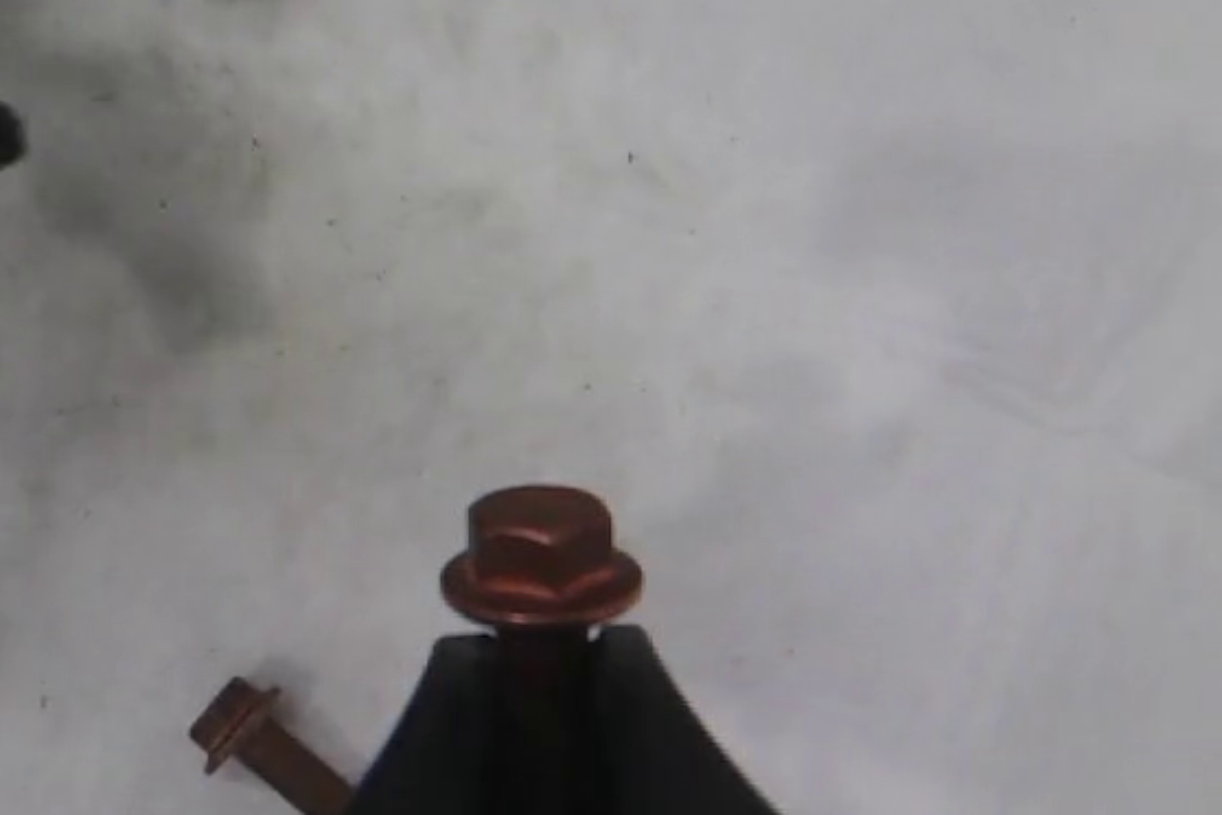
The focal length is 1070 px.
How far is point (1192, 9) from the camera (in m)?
0.227
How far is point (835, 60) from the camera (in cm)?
22.7
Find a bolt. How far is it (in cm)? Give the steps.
Location: (239, 728)
Edge pixels: (204, 712), (342, 778)
Apparent span = sqrt((342 - 204)**2 + (778 - 712)**2) = 153 px
Actual span ~ 3.1 cm
Distance from the camera = focal length * actual span / apparent span = 1070 * 3.1 / 153 = 21.7 cm
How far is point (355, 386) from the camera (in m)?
0.222
